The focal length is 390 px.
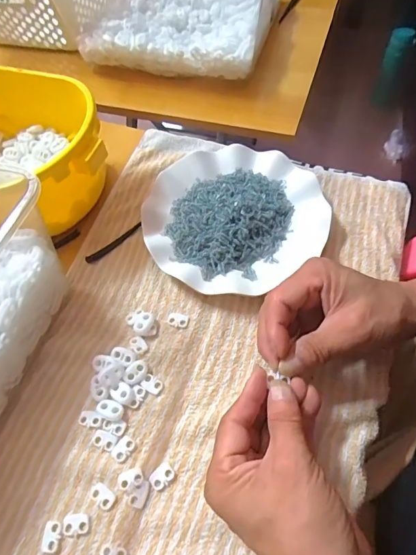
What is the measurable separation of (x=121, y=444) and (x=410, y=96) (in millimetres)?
1475

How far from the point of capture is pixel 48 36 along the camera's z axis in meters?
0.587

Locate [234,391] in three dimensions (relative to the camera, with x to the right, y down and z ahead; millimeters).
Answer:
(21, 94, 331)

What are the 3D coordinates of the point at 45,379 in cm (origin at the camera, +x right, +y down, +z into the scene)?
(-14.1, 8.8, 34.4)

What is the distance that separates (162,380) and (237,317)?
3.39 inches

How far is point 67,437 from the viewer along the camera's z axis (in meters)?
0.321

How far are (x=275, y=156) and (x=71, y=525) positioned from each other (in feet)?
1.244

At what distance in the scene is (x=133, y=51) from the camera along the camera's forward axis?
1.714 feet

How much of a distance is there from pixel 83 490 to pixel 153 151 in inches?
14.28

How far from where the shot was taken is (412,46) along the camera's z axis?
3.707 feet

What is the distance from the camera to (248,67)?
0.503 metres

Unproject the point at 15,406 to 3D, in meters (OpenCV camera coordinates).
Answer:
(-0.164, 0.110, 0.338)

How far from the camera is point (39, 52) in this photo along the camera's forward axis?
0.608m

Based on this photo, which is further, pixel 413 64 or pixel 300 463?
pixel 413 64

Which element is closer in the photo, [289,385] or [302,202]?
[289,385]

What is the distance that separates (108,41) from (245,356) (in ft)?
1.521

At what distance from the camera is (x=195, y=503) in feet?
0.963

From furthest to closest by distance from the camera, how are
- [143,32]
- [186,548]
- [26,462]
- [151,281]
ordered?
[143,32], [151,281], [26,462], [186,548]

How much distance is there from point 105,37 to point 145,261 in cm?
35.0

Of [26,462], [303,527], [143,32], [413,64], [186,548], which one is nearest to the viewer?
[303,527]

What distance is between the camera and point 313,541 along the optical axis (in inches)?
8.49

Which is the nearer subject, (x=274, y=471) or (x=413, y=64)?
(x=274, y=471)

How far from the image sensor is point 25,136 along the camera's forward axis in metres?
0.451
